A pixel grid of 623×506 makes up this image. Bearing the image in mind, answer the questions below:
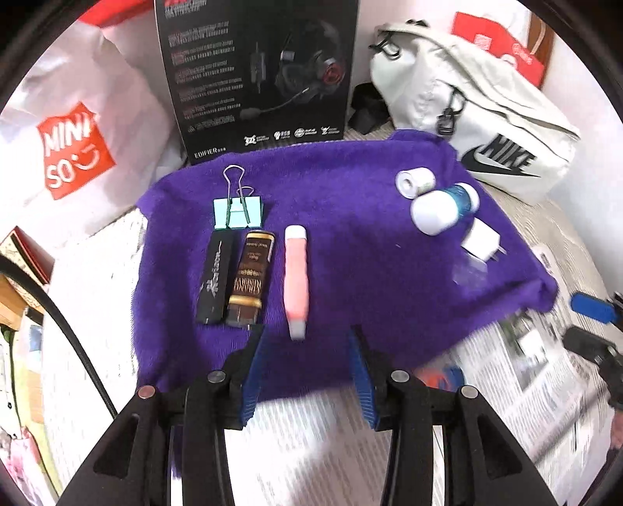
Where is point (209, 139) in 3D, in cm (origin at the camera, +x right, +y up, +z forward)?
(-11.8, 15.5, 23.7)

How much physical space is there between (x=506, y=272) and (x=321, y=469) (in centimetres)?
23.8

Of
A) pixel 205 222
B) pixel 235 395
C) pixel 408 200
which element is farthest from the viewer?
pixel 408 200

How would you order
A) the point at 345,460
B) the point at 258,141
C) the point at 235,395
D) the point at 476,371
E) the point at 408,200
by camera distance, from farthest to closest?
1. the point at 258,141
2. the point at 408,200
3. the point at 476,371
4. the point at 345,460
5. the point at 235,395

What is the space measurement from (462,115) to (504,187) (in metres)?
0.139

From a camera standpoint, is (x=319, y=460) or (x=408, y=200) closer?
(x=319, y=460)

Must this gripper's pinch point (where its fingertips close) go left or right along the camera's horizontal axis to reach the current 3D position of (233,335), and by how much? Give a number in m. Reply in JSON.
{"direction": "left", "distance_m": 0.051}

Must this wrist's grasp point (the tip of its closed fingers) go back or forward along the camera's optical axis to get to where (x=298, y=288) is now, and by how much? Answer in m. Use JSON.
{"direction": "forward", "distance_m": 0.028}

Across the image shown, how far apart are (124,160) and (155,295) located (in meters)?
0.147

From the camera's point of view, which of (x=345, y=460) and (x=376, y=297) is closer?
(x=345, y=460)

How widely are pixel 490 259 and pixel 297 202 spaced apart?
0.661 ft

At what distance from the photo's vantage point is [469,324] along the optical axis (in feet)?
0.512

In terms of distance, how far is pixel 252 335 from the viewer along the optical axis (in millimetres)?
111

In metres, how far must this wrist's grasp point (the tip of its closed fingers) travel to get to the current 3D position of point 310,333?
0.025

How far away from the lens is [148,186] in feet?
0.718

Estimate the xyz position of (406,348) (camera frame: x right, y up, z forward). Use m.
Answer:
(0.068, -0.055, 0.150)

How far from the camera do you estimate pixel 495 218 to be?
7.48 inches

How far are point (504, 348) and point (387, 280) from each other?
0.129 m

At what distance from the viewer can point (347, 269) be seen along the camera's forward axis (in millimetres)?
181

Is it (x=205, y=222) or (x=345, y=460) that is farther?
(x=205, y=222)

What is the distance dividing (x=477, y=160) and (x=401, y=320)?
0.251m

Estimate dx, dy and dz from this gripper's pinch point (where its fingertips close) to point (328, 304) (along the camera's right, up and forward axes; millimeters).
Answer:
(14, 10, 35)

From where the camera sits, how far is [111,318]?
6.12 inches

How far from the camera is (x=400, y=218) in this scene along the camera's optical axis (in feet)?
0.693

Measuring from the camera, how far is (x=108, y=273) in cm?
17.9

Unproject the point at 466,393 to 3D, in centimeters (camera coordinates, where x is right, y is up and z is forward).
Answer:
(5.5, -4.3, 6.1)

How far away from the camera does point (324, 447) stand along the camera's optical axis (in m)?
0.119
